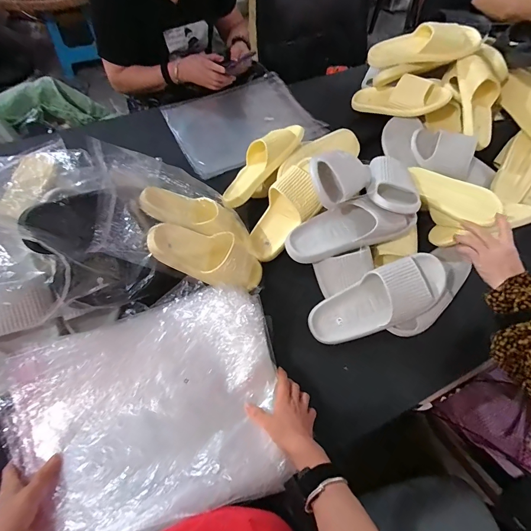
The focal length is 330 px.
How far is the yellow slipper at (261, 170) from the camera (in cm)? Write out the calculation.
Opposite edges: (295, 125), (224, 205)
Actual span parallel to the image plane ≈ 24.7 cm
Apparent span = √((295 - 224)² + (205 - 125)²) = 107 px
Distance from the camera = focal length × actual span / apparent span = 330 × 24.7 / 107 = 76.2 cm
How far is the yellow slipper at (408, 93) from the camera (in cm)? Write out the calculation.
Opposite edges: (358, 91), (451, 99)
Actual span parallel to the image plane ≈ 24.8 cm
Apparent span = √((451 - 358)² + (99 - 91)²) = 93 px
Distance from the camera = focal length × actual span / apparent span = 330 × 24.8 / 93 = 88.0 cm
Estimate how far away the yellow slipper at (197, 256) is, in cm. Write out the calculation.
Opposite edges: (147, 247), (261, 265)
Actual span parallel to the image plane ≈ 22.1 cm
Apparent span = √((261 - 147)² + (265 - 247)²) = 115 px
Distance from the camera = focal length × actual span / apparent span = 330 × 22.1 / 115 = 63.4 cm
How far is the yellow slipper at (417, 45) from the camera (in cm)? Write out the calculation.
Opposite edges: (369, 48), (482, 40)
Actual span parallel to the image plane ≈ 29.3 cm
Apparent span = √((482 - 369)² + (48 - 40)²) = 113 px
Distance from the camera = focal length × actual span / apparent span = 330 × 29.3 / 113 = 85.6 cm
